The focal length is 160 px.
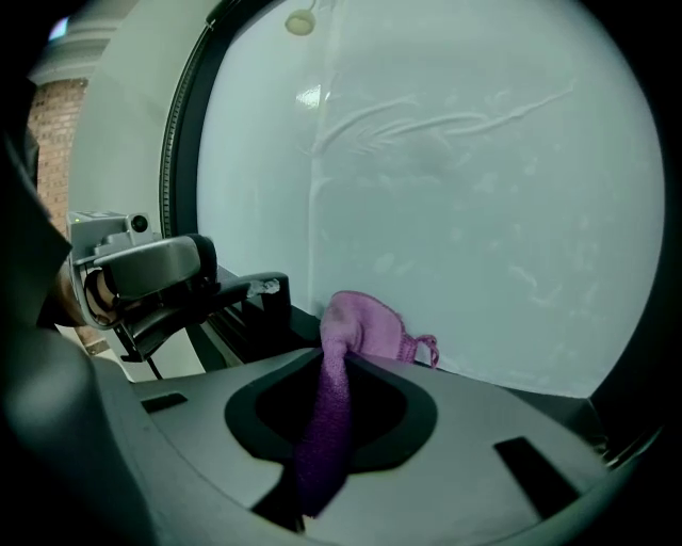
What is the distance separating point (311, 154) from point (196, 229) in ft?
1.296

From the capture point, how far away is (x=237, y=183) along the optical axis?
20.2 cm

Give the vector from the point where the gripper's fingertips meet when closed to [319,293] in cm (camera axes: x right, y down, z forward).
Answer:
(-1.8, -3.0, 6.5)

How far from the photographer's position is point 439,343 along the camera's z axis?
0.399 ft

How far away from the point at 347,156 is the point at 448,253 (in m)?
0.111

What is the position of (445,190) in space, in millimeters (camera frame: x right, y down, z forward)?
(71, -56, 92)

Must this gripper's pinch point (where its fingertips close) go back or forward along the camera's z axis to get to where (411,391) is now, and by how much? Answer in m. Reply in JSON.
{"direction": "back", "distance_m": 0.051}

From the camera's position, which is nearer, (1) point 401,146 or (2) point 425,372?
(2) point 425,372

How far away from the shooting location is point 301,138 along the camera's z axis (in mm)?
133

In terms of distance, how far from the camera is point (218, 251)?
0.928ft

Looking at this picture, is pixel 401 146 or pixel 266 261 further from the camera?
pixel 266 261

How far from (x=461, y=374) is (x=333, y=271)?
16.1cm

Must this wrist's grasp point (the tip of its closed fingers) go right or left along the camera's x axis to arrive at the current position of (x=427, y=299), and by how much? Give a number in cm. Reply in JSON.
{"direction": "right", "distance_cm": 7.5}

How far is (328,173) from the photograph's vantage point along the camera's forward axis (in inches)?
5.13

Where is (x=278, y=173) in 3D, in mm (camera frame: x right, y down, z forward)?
(-71, -111, 158)

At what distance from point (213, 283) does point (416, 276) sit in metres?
0.143

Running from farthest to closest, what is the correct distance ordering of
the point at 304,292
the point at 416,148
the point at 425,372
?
the point at 304,292 > the point at 416,148 > the point at 425,372

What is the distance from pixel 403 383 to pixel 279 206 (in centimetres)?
19.1

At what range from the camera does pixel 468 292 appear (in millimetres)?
101

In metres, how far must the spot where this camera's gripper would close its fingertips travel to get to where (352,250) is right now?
0.081

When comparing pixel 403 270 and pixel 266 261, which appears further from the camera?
pixel 266 261

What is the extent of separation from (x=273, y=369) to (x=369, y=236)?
11.4 centimetres

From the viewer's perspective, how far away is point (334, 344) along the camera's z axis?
0.103 m

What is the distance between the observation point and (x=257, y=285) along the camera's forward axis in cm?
11.3

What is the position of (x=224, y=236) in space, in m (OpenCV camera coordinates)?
(-0.217, -0.066, 0.255)

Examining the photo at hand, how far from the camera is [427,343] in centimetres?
12.6

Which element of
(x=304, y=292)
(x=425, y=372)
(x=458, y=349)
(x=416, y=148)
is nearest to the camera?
(x=425, y=372)
